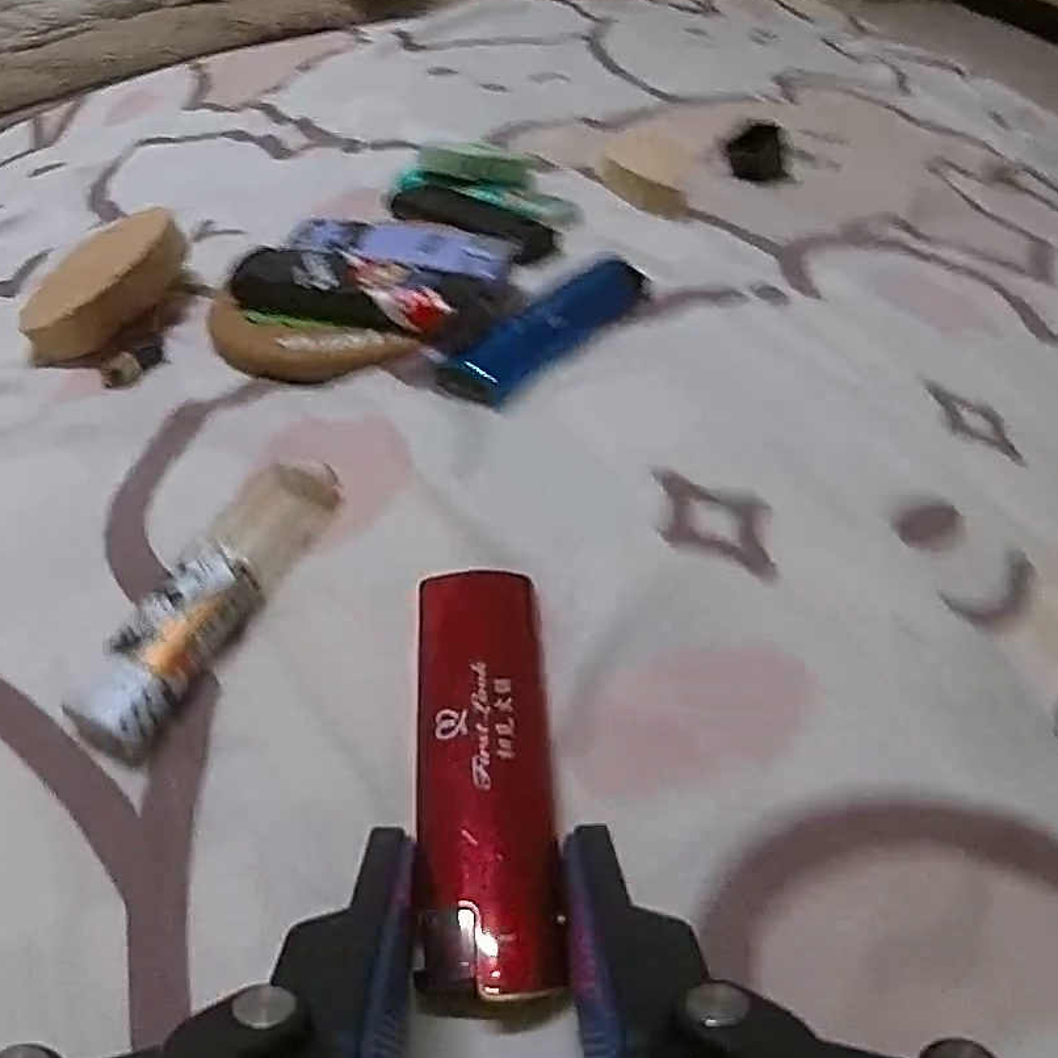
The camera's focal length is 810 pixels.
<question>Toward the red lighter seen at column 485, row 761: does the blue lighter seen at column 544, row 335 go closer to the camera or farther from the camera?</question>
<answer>closer</answer>
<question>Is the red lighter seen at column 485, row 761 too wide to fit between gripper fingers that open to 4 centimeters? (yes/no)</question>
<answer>no</answer>
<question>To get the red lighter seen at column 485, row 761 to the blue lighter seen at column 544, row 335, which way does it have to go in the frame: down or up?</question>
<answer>up</answer>
